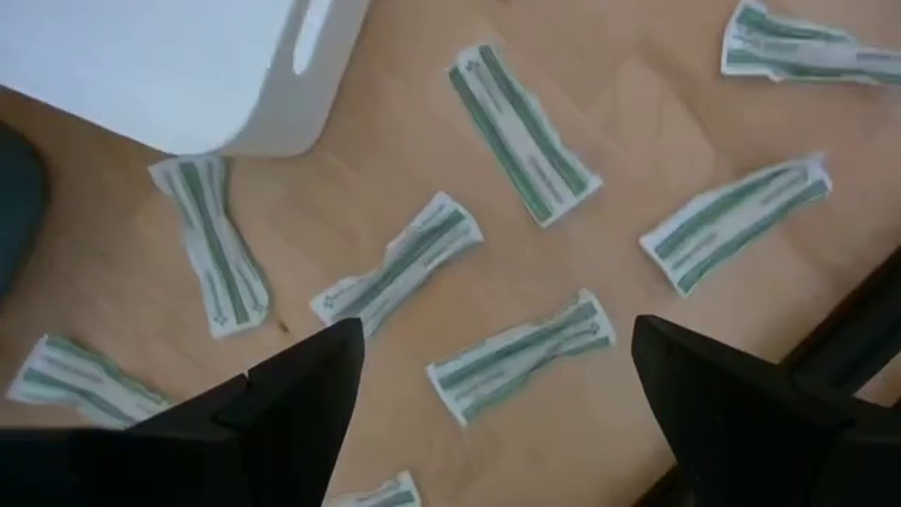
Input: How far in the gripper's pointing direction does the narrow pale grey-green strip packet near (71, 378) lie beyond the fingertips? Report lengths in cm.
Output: ~9.7 cm.
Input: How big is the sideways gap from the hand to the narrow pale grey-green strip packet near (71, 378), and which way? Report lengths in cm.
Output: 20.5 cm left.
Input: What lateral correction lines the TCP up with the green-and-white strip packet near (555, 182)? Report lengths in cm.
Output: 3.7 cm right.
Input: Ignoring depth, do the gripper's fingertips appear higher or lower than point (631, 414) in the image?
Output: Higher.
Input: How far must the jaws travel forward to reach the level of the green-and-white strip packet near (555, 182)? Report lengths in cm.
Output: ~11.6 cm.
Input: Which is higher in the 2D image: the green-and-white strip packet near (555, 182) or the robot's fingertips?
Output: The green-and-white strip packet near (555, 182).
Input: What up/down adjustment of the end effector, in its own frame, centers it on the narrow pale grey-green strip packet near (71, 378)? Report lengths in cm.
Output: 8.4 cm down.
